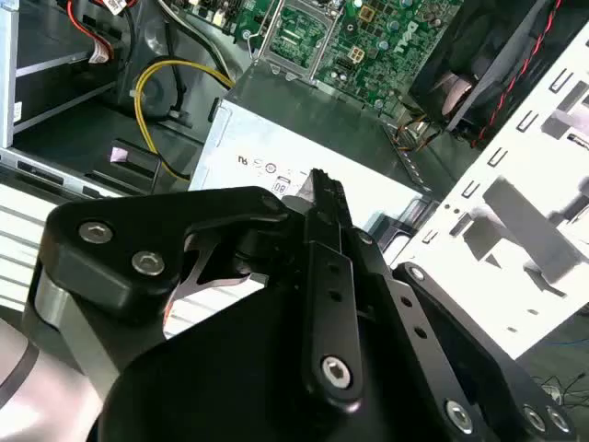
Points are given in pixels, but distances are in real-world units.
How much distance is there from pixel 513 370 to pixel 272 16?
11.86 inches

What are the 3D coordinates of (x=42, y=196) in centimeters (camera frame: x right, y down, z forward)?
(-15.4, -1.4, 22.1)

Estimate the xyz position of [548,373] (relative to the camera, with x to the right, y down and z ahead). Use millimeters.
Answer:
(1343, 813, 1895)

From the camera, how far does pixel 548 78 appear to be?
17.3 cm

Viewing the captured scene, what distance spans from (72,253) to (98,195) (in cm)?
17.3

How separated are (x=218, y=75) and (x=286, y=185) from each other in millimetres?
140

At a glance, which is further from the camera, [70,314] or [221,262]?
[221,262]

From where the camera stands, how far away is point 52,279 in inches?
2.88

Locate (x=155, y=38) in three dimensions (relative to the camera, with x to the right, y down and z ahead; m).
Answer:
(-0.123, -0.160, 0.320)

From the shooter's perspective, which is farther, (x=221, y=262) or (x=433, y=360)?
(x=221, y=262)

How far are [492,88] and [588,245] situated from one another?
1.133ft

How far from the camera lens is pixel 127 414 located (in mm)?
52

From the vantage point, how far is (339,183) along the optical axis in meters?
0.162

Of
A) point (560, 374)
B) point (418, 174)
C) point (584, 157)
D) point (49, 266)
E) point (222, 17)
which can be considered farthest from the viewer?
point (560, 374)

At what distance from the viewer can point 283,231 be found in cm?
11.5

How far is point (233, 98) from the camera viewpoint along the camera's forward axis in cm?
20.7

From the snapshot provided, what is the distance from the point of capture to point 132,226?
8.2cm

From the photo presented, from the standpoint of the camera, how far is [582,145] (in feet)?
1.099

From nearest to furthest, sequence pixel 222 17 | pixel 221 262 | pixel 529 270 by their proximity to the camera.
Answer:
pixel 221 262
pixel 222 17
pixel 529 270

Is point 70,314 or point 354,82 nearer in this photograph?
point 70,314

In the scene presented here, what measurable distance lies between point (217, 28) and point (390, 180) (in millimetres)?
203

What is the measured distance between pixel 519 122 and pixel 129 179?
0.224 metres

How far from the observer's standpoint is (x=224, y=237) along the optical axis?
0.105 metres
